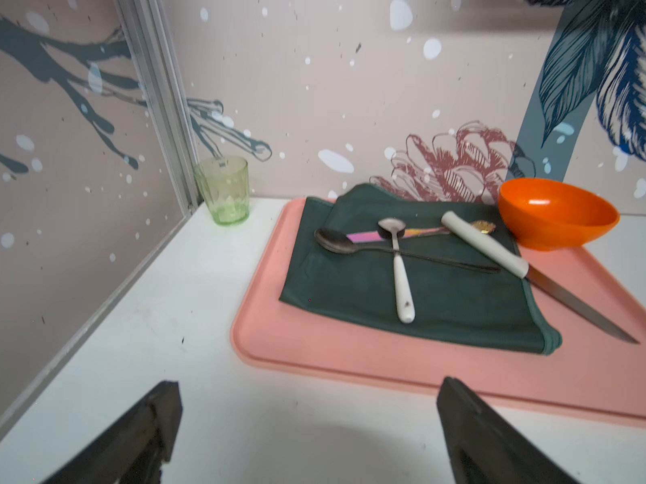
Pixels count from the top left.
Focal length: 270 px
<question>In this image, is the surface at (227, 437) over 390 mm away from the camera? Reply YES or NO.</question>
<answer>NO</answer>
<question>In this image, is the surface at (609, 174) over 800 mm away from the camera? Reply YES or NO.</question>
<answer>NO</answer>
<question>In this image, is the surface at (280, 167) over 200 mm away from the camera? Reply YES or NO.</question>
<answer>YES</answer>
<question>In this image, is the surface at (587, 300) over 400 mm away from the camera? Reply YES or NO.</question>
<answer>NO</answer>
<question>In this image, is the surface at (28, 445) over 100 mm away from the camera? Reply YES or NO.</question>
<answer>YES</answer>
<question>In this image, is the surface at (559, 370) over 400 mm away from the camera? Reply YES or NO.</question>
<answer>NO</answer>
